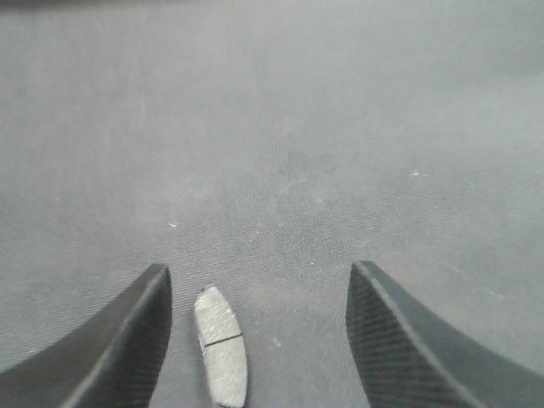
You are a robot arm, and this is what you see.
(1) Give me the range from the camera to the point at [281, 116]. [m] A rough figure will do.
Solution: Its depth is about 0.53m.
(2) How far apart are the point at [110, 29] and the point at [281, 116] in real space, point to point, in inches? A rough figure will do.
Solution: Roughly 12in.
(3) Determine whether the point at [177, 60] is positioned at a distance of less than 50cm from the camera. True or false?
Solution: false
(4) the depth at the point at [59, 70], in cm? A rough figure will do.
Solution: I'd estimate 58cm.
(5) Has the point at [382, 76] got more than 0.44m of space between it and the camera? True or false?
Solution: true
